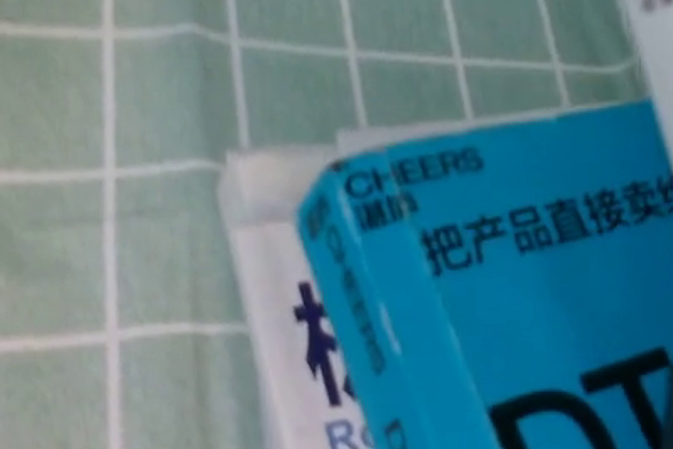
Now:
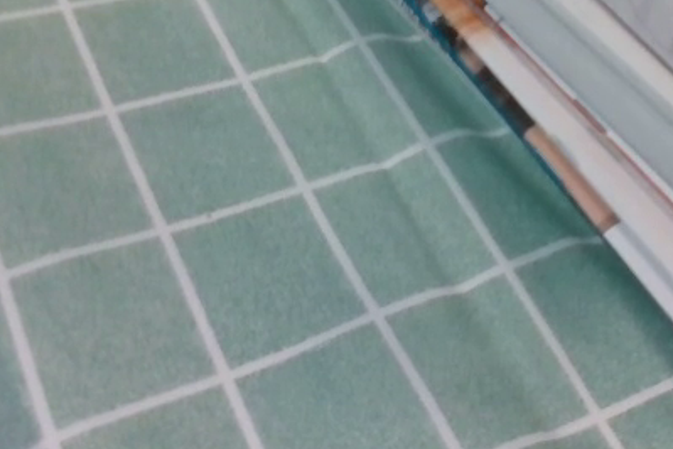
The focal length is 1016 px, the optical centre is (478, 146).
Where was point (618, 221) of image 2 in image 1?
out of view
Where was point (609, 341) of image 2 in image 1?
out of view
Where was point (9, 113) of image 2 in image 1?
out of view
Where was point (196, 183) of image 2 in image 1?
out of view
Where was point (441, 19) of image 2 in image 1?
out of view
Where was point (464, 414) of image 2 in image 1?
out of view
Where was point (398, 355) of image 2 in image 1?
out of view
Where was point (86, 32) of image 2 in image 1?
out of view
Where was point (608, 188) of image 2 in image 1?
out of view
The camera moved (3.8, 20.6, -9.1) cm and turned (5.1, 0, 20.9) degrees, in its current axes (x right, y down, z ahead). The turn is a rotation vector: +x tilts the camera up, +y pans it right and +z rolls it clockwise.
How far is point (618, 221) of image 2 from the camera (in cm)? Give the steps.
Same point in image 1: out of view, so can't triangulate
Estimated depth ≈ 21.9 cm
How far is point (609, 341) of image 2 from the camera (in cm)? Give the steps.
Same point in image 1: out of view, so can't triangulate
Estimated depth ≈ 25.3 cm
